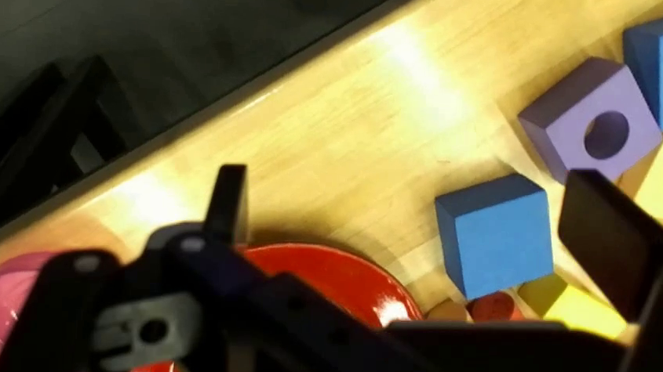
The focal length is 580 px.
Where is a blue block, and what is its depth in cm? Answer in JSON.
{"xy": [500, 240], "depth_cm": 44.0}
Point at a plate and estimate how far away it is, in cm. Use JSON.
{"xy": [324, 270], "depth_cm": 44.5}
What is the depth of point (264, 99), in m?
0.423
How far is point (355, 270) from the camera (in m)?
0.445
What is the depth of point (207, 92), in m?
1.444
